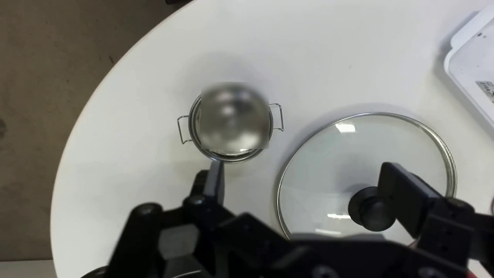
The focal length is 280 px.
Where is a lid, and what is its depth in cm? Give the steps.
Pixel: (332, 170)
Edges: (277, 212), (439, 137)
Span in the image = √((439 − 277)² + (212 − 137)²) = 179 px
Real span ≈ 23.3 cm
Distance from the camera = focal length × real span / span in the image = 280 × 23.3 / 179 = 36.4 cm
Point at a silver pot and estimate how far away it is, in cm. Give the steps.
Pixel: (230, 122)
Edges: (194, 102), (266, 144)
Span in the image = √((266 − 194)² + (144 − 102)²) = 83 px
Real span ≈ 10.0 cm
Distance from the camera = focal length × real span / span in the image = 280 × 10.0 / 83 = 33.7 cm
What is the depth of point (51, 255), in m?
1.32
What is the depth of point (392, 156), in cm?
37.5
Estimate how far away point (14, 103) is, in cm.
113.5
